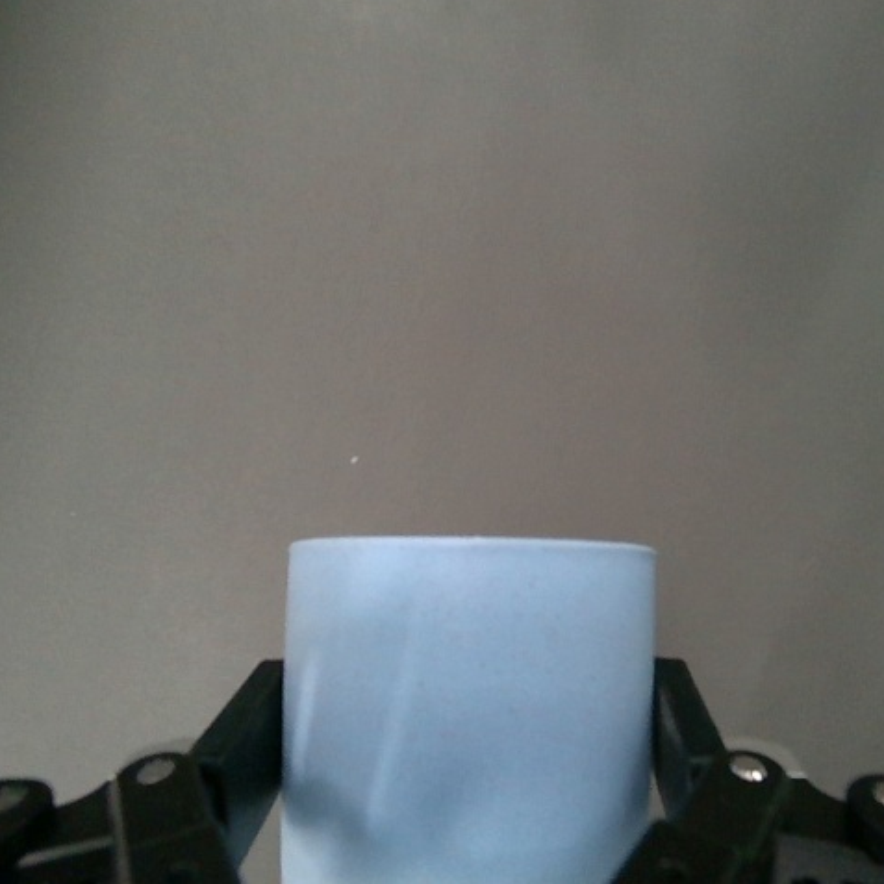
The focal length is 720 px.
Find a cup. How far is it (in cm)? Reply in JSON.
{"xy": [469, 694], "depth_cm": 11.2}
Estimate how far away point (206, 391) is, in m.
0.504
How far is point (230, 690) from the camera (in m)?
0.540
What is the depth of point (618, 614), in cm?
12.7
